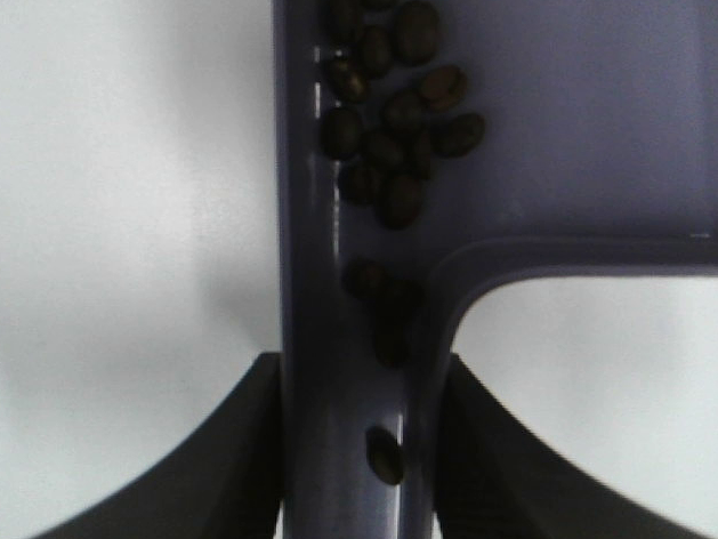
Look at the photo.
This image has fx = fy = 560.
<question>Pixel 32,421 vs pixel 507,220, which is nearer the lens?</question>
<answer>pixel 507,220</answer>
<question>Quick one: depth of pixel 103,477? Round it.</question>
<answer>approx. 6 inches</answer>
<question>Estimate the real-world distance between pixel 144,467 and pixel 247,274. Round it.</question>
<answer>approx. 2 inches</answer>
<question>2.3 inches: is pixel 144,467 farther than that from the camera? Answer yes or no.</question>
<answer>yes</answer>
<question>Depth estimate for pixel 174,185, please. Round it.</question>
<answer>approx. 5 inches</answer>
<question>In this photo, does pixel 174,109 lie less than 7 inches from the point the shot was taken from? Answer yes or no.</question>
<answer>yes</answer>
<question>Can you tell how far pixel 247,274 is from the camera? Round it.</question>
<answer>approx. 5 inches</answer>
